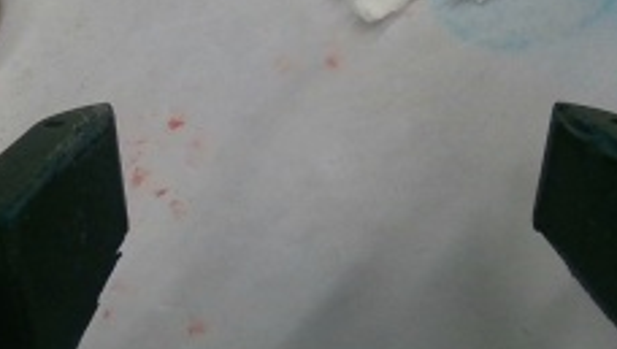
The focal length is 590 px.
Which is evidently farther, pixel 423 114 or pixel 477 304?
pixel 423 114

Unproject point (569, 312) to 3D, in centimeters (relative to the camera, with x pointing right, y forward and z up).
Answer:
(4.9, 11.0, -2.6)

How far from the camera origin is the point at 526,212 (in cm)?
12.2

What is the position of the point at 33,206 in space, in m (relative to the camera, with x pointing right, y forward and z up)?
(-0.035, 0.075, -0.004)

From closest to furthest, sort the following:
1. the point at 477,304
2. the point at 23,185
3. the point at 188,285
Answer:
the point at 23,185 → the point at 477,304 → the point at 188,285

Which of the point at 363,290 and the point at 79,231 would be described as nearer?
the point at 79,231

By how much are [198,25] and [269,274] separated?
85 millimetres

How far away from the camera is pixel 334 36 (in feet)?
0.52

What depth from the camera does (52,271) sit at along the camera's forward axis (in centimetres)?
8.0

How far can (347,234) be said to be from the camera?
131mm

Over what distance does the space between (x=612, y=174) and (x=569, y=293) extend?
0.04 meters

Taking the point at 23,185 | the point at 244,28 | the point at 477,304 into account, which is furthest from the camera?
the point at 244,28

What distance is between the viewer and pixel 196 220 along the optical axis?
0.473ft

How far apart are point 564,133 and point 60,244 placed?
0.08m

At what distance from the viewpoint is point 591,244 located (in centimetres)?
8.9

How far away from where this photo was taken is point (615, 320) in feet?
0.28

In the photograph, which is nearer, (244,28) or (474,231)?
(474,231)

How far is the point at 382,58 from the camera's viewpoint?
0.15 metres

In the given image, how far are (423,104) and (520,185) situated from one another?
31mm

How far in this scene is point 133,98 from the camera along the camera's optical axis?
171 millimetres

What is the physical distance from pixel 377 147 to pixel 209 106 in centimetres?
5.0

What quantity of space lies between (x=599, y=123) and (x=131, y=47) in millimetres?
139

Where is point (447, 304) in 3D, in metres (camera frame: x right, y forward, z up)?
(0.028, 0.118, -0.026)
